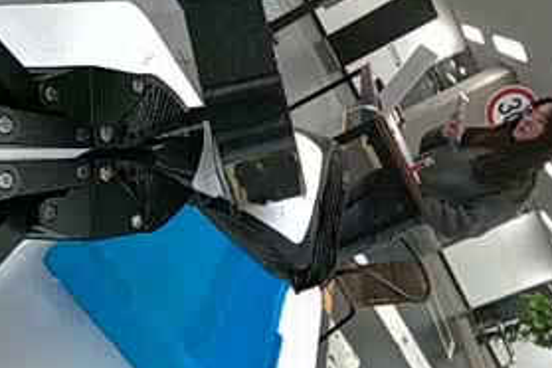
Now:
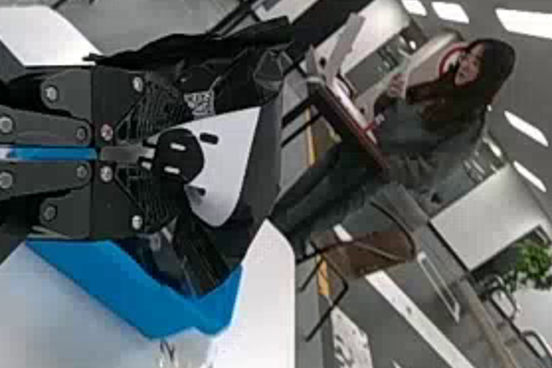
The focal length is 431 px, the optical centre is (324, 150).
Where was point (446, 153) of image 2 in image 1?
[488, 208]
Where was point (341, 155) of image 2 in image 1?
[377, 186]
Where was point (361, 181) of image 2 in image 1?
[394, 217]
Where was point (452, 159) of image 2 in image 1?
[493, 215]
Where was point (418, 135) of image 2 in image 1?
[463, 183]
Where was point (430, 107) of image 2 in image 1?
[483, 157]
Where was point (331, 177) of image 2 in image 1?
[363, 204]
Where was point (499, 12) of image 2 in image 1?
out of view
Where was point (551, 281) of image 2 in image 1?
out of view
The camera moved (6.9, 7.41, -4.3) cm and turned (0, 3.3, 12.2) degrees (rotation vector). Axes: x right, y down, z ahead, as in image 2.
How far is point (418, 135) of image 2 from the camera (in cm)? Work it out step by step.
Same point in image 1: (463, 183)
Lens distortion: small
Without the rotation = (463, 183) rotated by (0, -3.3, -12.2) degrees = (440, 155)
Shift in x = 440 − 418 = 22 px
Pixels from centre = 440 − 324 = 116 px
Depth = (focal length × move right − pixels from centre × move ahead) ÷ shift = (431 × 6.9 − 116 × (-4.3)) ÷ 22 = (2973.9 − (-498.8)) ÷ 22 = 3472.7 ÷ 22 = 157.8 cm
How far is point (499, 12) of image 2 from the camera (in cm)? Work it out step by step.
Same point in image 1: out of view, so can't triangulate
Depth by eye ≈ 449.5 cm
